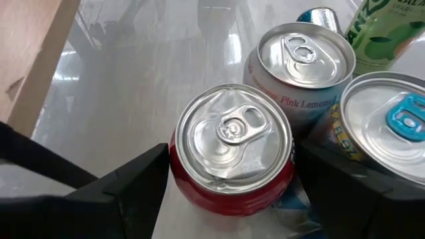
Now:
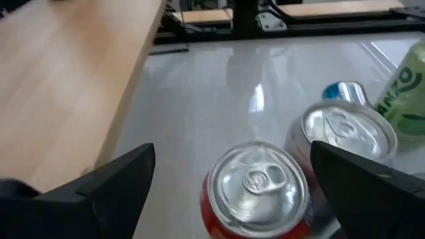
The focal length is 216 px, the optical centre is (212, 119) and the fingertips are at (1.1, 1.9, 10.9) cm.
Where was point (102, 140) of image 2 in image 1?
[35, 52]
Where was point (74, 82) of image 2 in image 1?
out of view
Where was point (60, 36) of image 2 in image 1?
out of view
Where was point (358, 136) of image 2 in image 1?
[318, 59]
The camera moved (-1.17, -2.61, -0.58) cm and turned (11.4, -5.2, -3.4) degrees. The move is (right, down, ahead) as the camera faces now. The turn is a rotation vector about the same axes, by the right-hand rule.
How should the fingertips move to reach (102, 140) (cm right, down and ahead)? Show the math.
Same point in image 1: (35, 52)
Lens distortion: small
With the camera's turn undone = (35, 52) rotated by (-11.4, 5.2, 3.4) degrees = (75, 91)
Shift in y = 91 − 140 = -49 px
Pixels from centre = 91 − 119 = -28 px
Depth = (focal length × move down − pixels from centre × move ahead) / shift = (216 × (-2.61) − (-28) × (-0.58)) / (-49) = (-563.76 − 16.24) / (-49) = -580 / (-49) = 11.8 cm
Right of the camera = (x − centre x) × depth / focal length = (102 − 212) × 11.8 / 216 = -6.0 cm
Down from the camera = (y − centre y) × depth / focal length = (140 − 119) × 11.8 / 216 = 1.1 cm
From the fingertips = (right, down, depth) − fingertips = (-6.0, 1.1, 11.8) − (1.1, 1.9, 10.9) = (-7.1, -0.8, 0.9) cm
Between the fingers? no
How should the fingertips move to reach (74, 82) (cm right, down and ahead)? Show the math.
Same point in image 1: out of view, so can't triangulate
Estimated depth ≈ 15.8 cm
Right of the camera = (x − centre x) × depth / focal length = (74 − 212) × 15.8 / 216 = -10.1 cm
Down from the camera = (y − centre y) × depth / focal length = (82 − 119) × 15.8 / 216 = -2.7 cm
From the fingertips = (right, down, depth) − fingertips = (-10.1, -2.7, 15.8) − (1.1, 1.9, 10.9) = (-11.2, -4.6, 4.9) cm
Between the fingers? no
